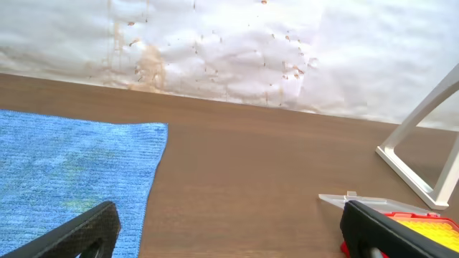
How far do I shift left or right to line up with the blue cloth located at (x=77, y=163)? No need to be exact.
left 23 centimetres
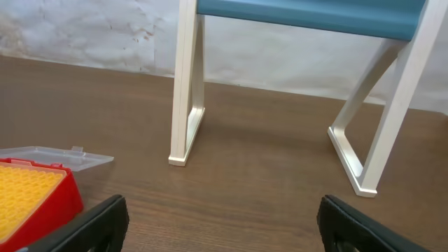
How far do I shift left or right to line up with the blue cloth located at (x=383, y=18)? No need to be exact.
right 18 centimetres
